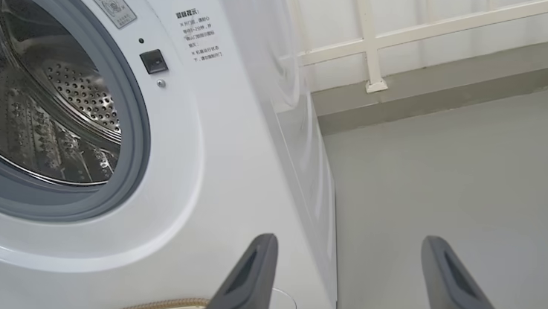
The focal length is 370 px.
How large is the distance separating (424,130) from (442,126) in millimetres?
50

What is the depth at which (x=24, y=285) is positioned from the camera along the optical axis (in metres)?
0.580

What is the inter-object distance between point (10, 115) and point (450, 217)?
2.520 feet

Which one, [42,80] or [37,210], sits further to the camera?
[42,80]

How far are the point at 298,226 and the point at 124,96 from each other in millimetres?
245

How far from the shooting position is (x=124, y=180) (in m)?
0.482

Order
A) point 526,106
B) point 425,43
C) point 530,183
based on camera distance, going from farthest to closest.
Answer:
point 425,43, point 526,106, point 530,183

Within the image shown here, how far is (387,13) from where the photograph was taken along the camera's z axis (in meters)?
1.081

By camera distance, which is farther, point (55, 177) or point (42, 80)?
point (42, 80)

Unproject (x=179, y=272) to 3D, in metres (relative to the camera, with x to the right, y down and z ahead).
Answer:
(-0.132, 0.166, 0.530)

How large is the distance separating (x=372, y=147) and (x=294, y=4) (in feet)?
1.538

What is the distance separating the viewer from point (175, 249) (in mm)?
507

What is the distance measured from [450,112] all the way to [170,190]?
2.849 feet

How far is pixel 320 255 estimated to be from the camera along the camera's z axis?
0.525 m

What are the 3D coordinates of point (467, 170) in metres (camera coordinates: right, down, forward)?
(0.435, 0.033, 0.773)

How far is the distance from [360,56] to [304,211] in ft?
2.666

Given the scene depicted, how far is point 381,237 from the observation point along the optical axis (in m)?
0.690

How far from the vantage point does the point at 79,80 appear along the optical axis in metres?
0.712

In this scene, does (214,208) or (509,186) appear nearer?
(214,208)

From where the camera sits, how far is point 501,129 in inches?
33.98

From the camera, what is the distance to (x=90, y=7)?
0.389 metres

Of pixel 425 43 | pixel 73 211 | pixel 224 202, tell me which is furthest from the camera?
pixel 425 43

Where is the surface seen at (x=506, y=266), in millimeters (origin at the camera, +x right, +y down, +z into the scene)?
(376, 182, 531)
